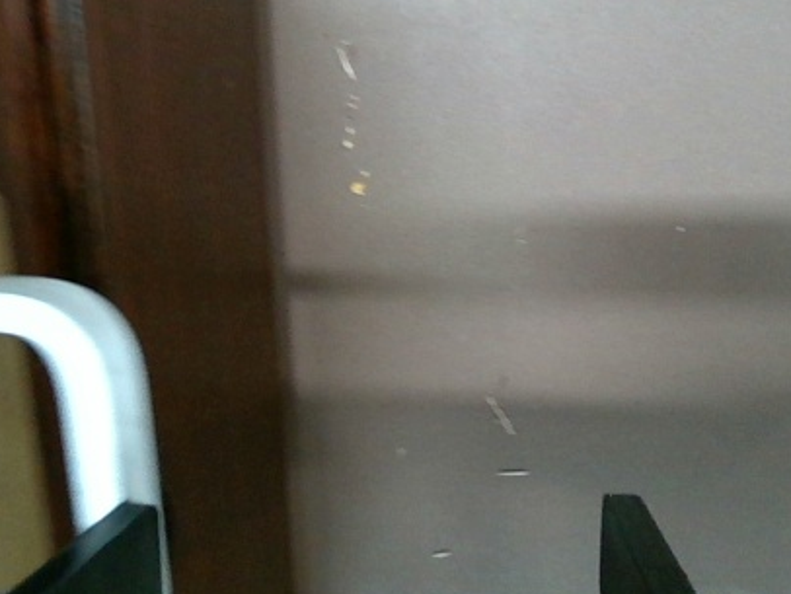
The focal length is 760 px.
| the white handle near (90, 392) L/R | left |
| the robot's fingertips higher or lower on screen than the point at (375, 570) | higher |
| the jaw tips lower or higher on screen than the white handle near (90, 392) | lower |
